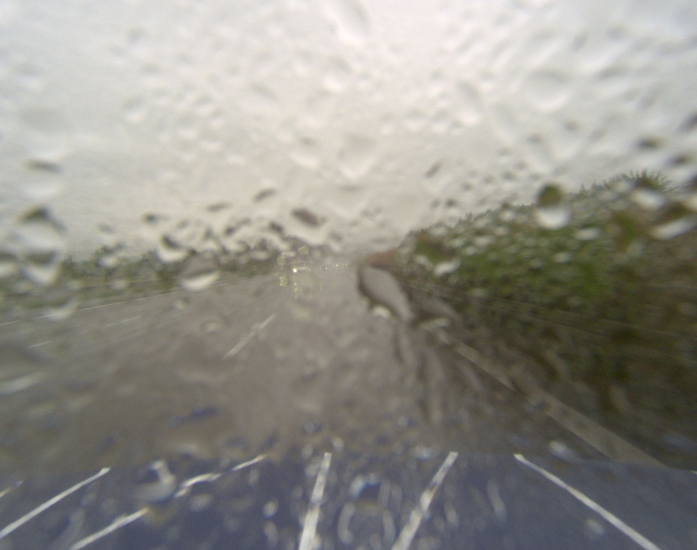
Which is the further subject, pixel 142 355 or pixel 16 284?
pixel 16 284

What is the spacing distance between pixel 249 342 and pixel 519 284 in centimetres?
535

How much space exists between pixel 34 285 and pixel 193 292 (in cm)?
5581

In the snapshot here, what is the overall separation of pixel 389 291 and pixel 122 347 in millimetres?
13468

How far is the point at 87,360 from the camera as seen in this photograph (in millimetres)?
6599

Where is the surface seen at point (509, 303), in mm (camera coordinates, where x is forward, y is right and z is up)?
(6666, 2772, -484)

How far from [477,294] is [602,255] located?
12.3 feet

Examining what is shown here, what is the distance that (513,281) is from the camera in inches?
241

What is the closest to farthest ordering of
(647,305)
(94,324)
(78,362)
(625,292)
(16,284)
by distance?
(647,305)
(625,292)
(78,362)
(94,324)
(16,284)

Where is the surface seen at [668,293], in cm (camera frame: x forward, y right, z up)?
(412, 336, -19)

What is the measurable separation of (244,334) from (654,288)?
24.7ft

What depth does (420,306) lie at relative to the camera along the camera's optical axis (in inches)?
478

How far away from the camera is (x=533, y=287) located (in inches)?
237

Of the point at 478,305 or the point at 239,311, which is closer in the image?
the point at 478,305

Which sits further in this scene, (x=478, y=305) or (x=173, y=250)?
(x=173, y=250)

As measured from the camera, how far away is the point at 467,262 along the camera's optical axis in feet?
29.3

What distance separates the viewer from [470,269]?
865cm

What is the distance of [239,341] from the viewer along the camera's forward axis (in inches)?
314

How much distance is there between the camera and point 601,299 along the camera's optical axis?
437cm

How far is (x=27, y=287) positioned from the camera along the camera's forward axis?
55.0 meters

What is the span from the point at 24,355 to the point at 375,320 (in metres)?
7.64

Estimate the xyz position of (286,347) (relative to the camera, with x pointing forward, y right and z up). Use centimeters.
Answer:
(686, -118, -134)

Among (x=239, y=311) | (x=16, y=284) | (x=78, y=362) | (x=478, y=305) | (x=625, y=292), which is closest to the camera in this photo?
(x=625, y=292)
